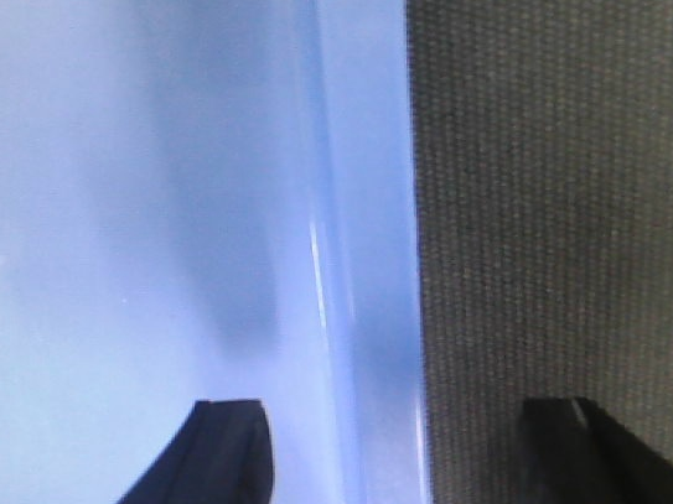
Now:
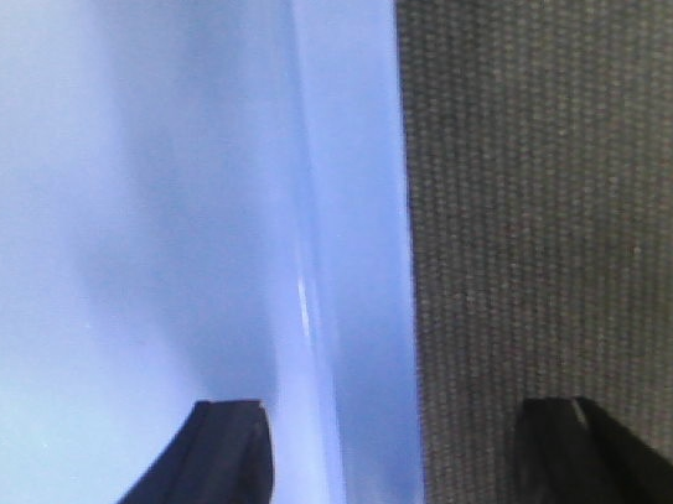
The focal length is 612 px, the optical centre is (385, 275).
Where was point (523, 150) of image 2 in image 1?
[514, 144]
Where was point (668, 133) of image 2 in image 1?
[642, 129]
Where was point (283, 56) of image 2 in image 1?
[303, 60]
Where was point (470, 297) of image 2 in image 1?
[467, 275]
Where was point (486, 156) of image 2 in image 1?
[481, 149]
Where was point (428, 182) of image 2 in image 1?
[430, 172]
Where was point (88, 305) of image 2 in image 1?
[124, 282]
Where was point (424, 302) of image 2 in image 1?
[426, 280]
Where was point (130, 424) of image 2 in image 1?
[161, 389]
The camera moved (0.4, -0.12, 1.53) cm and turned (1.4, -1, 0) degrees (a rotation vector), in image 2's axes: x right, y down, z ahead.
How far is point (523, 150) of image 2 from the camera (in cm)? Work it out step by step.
Match in image 1: (514, 144)
Lens distortion: small
Without the rotation = (514, 144) rotated by (-1.4, 1, 0) degrees = (525, 159)
Shift in y = 159 - 150 = 9 px, too small to triangulate
Depth by eye ≈ 12.0 cm
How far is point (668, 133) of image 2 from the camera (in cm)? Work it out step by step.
Match in image 1: (642, 129)
Lens distortion: small
Without the rotation = (642, 129) rotated by (-1.4, 1, 0) degrees = (653, 144)
Shift in x = 653 - 668 = -15 px
Pixels from centre = 653 - 385 = 268 px
Depth = (focal length · move right - pixels from centre · move ahead) / shift = (612 · 0.4 - 268 · 1.53) / (-15) = (244.8 - 410.04) / (-15) = -165.24 / (-15) = 11.0 cm
